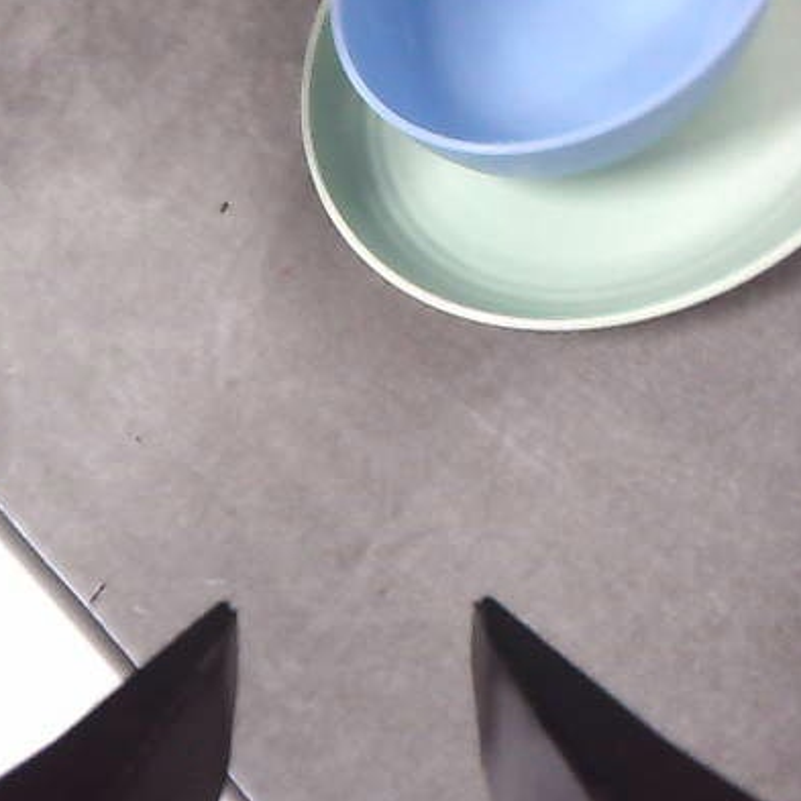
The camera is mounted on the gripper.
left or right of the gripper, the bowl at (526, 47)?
Right

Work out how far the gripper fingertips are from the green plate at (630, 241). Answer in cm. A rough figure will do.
21 cm

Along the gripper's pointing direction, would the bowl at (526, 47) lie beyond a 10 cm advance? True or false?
True

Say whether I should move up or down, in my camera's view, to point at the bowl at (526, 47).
Up

